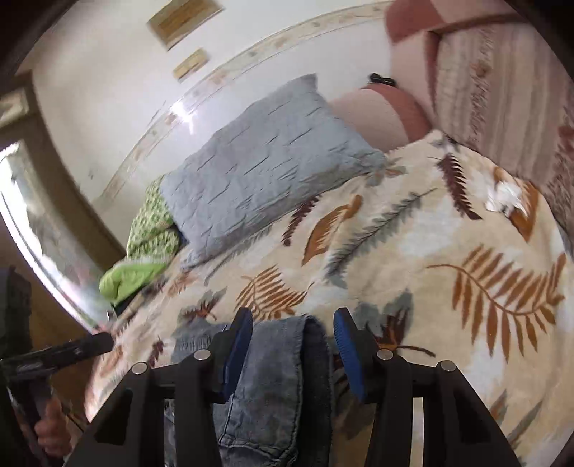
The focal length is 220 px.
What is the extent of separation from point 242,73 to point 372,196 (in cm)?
77.3

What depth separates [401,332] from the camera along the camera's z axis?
193mm

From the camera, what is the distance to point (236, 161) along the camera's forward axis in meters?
0.559

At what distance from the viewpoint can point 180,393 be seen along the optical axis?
0.177 ft

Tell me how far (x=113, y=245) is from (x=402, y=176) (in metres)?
1.540

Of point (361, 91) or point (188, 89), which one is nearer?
point (361, 91)

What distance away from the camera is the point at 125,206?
1061mm

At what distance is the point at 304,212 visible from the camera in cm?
51.8

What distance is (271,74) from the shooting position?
2.204 ft

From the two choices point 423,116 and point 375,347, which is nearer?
point 375,347

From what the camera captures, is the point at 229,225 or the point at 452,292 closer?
the point at 452,292

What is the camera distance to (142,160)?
0.897 meters

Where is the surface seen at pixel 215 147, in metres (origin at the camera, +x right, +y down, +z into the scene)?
(-0.228, -0.320, 0.584)

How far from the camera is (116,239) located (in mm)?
1100

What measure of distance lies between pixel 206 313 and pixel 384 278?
0.338 metres

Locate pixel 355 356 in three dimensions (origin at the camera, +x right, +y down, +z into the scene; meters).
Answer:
(0.026, 0.041, 0.078)

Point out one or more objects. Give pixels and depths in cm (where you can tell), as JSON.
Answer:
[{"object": "pants", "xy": [283, 363]}, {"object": "green patterned cloth", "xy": [151, 226], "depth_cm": 72.0}, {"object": "striped pink cushion", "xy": [502, 93]}, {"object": "grey quilted pillow", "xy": [265, 172], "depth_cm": 52.4}]

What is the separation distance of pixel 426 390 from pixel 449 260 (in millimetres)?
210
